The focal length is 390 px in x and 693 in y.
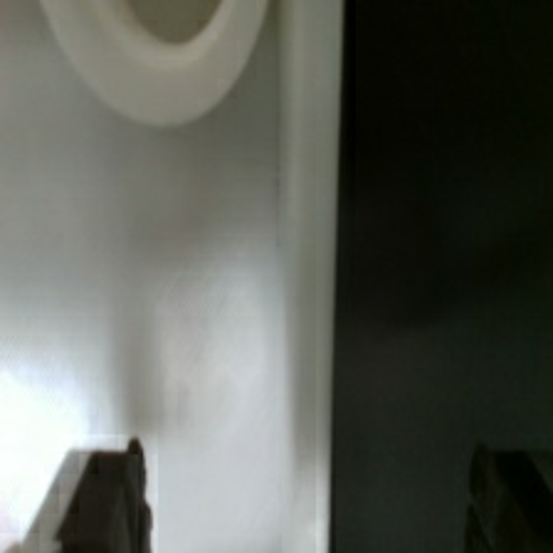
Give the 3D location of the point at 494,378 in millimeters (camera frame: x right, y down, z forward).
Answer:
(60, 17, 109)

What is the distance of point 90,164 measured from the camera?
8.5 centimetres

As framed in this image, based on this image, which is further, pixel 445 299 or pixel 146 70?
pixel 445 299

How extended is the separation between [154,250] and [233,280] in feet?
0.062

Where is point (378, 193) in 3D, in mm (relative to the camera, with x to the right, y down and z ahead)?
(24, -11, 95)

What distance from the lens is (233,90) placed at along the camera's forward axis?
8.5cm

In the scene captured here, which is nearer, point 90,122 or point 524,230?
point 90,122

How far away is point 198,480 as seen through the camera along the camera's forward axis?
10.5 centimetres

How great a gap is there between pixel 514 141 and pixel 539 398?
0.152ft

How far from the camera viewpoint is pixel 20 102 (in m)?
0.080

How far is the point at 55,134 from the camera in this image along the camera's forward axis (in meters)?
0.083

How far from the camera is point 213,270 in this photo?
9.4 centimetres

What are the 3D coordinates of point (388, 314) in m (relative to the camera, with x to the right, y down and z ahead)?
(0.025, 0.006, 0.091)

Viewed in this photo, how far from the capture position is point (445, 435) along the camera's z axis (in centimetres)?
9.9

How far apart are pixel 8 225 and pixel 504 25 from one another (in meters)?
0.116

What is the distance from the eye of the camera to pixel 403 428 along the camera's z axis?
0.097m

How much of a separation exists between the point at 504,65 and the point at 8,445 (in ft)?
0.432

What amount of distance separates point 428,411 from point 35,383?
0.095 m

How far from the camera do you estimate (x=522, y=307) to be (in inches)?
4.29
